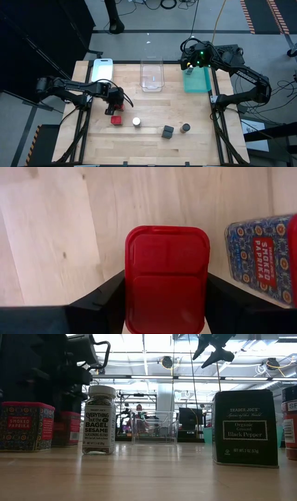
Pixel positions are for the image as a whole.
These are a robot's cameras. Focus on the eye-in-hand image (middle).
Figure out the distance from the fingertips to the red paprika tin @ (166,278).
28 millimetres.
